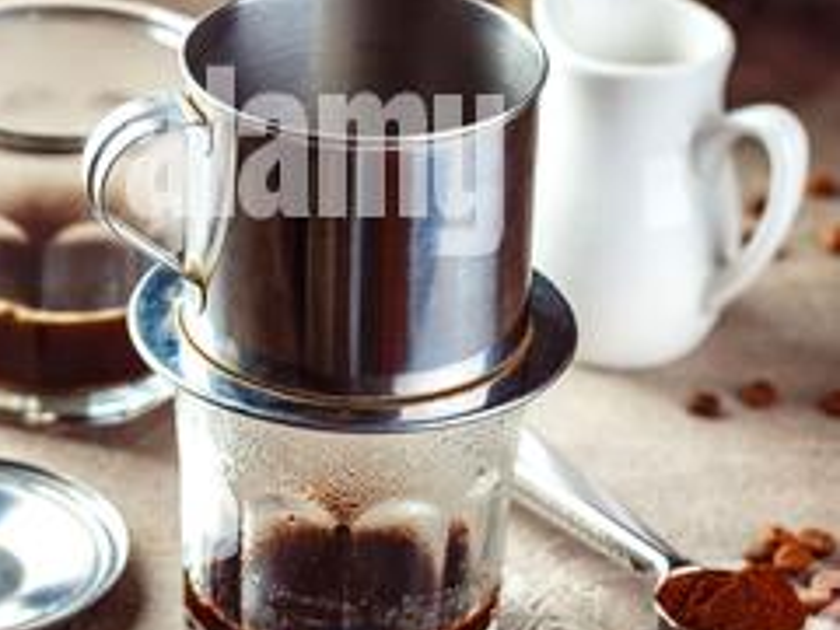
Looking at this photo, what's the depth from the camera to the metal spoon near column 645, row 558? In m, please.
1.037 meters
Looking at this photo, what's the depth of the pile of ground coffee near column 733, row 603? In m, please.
1.007 meters
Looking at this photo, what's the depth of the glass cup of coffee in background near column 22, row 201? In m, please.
1.111 meters
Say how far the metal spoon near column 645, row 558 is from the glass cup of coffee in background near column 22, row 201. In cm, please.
19.2 centimeters
